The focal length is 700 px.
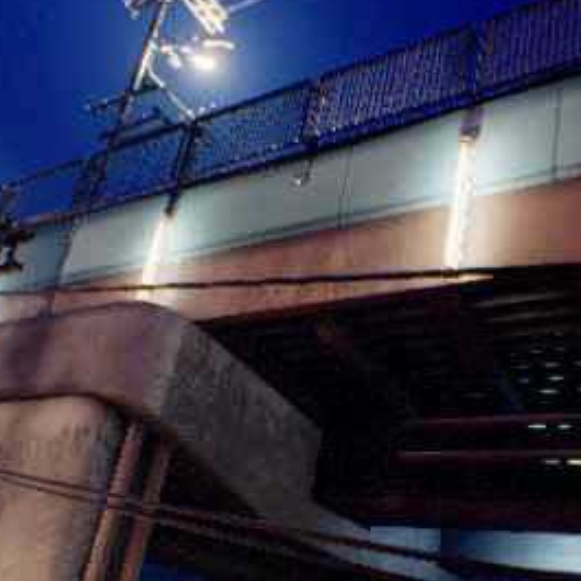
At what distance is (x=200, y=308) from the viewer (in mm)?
10127

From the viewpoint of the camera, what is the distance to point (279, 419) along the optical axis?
11.2 meters

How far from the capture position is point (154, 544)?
10530 mm

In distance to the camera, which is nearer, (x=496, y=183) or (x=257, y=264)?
(x=496, y=183)

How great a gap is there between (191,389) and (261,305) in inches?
60.5

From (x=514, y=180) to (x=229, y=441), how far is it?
5284 millimetres

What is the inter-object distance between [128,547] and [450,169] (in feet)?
20.7

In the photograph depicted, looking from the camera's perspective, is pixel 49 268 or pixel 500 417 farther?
pixel 49 268

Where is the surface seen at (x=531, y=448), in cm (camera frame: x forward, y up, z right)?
(943, -223, 342)

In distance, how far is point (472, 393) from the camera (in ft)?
34.1

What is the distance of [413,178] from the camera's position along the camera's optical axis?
353 inches

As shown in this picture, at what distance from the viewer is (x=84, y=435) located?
9.04 m

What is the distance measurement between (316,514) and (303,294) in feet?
14.9

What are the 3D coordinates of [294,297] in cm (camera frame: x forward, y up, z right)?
(914, -13, 8)

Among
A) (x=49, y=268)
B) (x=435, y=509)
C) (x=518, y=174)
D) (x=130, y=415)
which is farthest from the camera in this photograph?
(x=49, y=268)

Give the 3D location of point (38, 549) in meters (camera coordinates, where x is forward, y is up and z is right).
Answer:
(8.37, -3.15, -3.03)

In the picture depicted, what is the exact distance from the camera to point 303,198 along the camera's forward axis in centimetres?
999

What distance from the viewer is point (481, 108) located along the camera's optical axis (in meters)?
8.87

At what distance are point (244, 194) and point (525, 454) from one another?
557 centimetres

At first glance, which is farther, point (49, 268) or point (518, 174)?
point (49, 268)

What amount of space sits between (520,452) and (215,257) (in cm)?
520

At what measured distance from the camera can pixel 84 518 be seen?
858 centimetres

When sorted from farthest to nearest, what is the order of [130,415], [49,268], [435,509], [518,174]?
[49,268] → [435,509] → [130,415] → [518,174]
